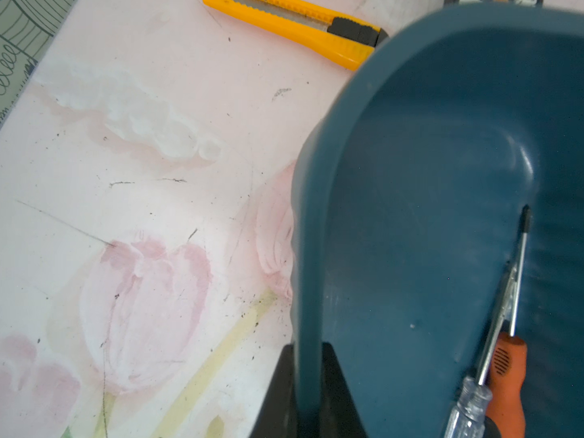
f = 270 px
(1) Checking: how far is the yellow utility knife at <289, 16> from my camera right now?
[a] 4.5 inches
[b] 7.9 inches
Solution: b
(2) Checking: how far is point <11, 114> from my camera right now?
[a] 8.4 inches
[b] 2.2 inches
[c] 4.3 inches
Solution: a
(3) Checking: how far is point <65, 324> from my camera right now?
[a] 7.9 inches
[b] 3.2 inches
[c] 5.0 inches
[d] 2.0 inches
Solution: a
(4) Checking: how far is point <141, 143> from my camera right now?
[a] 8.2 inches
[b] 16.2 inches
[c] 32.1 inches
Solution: a
